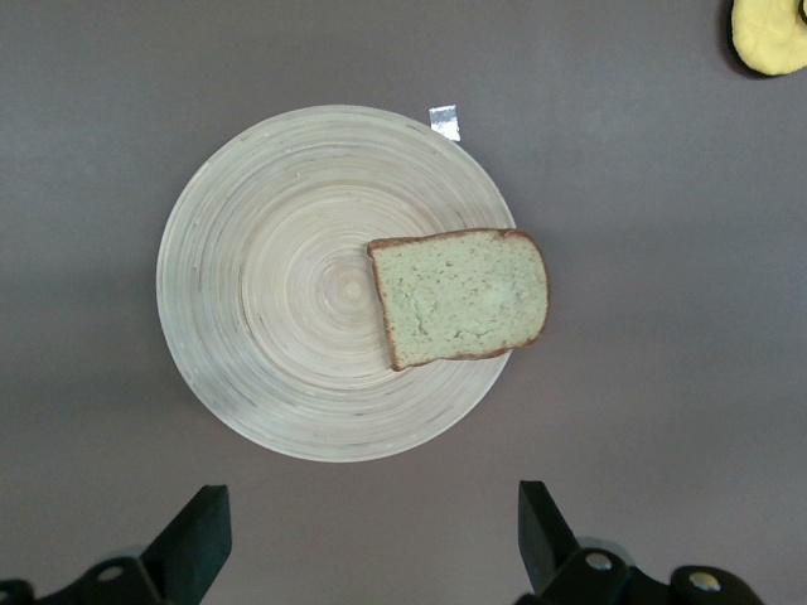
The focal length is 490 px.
<question>tool tip to the bread, distance please
Round it.</question>
<answer>26 centimeters</answer>
<question>How far are the tips of the gripper jaws from the plate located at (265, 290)? Round it.</question>
<answer>29 centimeters</answer>
